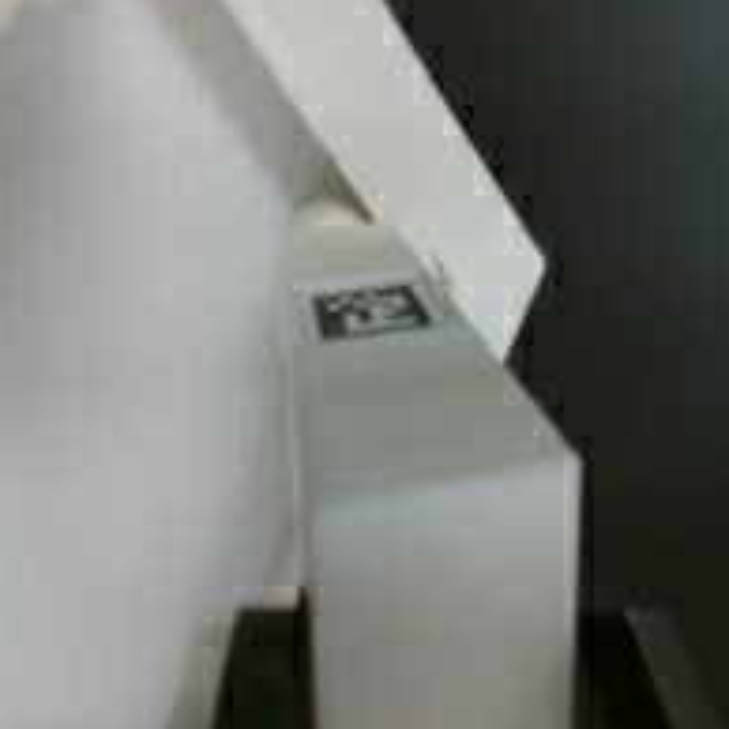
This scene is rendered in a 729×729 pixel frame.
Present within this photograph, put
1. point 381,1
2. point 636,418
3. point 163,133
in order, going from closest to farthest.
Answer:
point 381,1
point 163,133
point 636,418

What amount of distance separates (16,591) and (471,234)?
0.517ft

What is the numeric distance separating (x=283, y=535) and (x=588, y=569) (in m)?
0.12

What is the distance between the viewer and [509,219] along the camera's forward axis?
177 mm

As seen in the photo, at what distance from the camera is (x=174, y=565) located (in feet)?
0.66

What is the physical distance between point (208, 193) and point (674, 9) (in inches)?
6.37

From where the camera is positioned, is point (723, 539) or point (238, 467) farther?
point (723, 539)

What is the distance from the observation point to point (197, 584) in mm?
204

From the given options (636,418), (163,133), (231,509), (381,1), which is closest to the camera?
(381,1)

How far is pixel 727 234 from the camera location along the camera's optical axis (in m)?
0.22

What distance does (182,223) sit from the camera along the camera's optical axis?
0.19m

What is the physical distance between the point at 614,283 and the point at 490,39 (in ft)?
0.23

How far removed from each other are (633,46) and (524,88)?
4.0 cm

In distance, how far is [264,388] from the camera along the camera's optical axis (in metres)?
0.20

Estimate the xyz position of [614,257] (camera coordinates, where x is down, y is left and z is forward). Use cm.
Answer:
(-2.2, -9.1, 21.2)

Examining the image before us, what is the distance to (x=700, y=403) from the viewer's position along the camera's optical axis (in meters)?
0.23

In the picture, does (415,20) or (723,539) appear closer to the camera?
(415,20)

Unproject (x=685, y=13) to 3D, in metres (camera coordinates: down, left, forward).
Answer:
(-0.069, -0.112, 0.202)

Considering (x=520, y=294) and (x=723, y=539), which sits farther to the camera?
(x=723, y=539)

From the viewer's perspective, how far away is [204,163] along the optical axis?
18.5cm

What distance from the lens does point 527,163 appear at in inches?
7.93

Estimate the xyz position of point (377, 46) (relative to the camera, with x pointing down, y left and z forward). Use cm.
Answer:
(-5.0, -0.4, 16.3)

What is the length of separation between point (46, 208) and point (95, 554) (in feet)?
0.21
